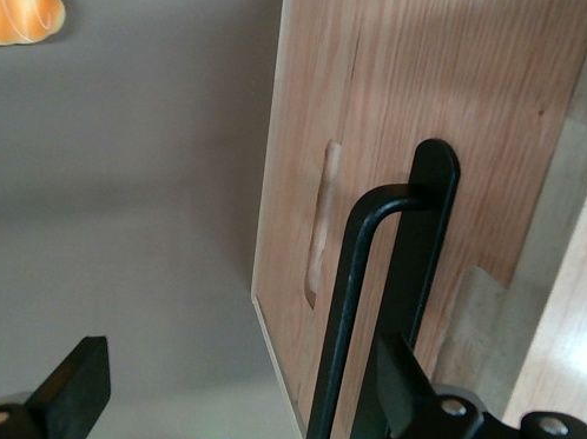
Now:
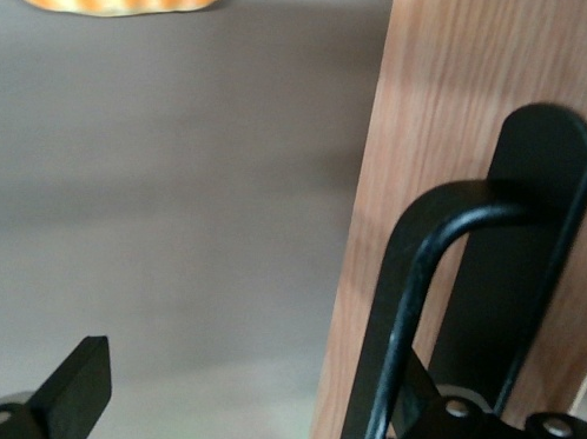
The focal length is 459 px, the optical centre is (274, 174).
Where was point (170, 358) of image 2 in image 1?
[53, 358]
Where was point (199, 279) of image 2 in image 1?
[73, 283]
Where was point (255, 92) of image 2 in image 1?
[105, 113]
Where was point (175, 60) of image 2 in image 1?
[25, 86]
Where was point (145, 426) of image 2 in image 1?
hidden
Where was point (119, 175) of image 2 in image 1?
out of view
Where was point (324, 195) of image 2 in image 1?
[184, 204]
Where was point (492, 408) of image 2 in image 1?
moved
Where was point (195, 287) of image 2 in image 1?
[69, 291]
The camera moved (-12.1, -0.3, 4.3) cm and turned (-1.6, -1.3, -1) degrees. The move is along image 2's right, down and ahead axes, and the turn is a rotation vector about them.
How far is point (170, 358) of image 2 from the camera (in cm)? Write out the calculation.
Same point in image 1: (53, 358)
Lens distortion: small
With the camera's turn undone = (53, 358) rotated by (1.6, 1.3, 1) degrees = (65, 338)
Parallax in x = 65 − 170 = -105 px
Pixels from centre = 65 − 274 = -209 px
Depth = (focal length × move right − pixels from centre × move ahead) ÷ parallax = (459 × (-12.1) − (-209) × 4.3) ÷ (-105) = (-5553.9 − (-898.7)) ÷ (-105) = -4655.2 ÷ (-105) = 44.3 cm
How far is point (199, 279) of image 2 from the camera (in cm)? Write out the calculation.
Same point in image 1: (73, 283)
Lens distortion: small
With the camera's turn undone = (73, 283) rotated by (1.6, 1.3, 1) degrees = (85, 265)
Parallax in x = 85 − 199 = -114 px
Pixels from centre = 85 − 274 = -189 px
Depth = (focal length × move right − pixels from centre × move ahead) ÷ parallax = (459 × (-12.1) − (-189) × 4.3) ÷ (-114) = (-5553.9 − (-812.7)) ÷ (-114) = -4741.2 ÷ (-114) = 41.6 cm
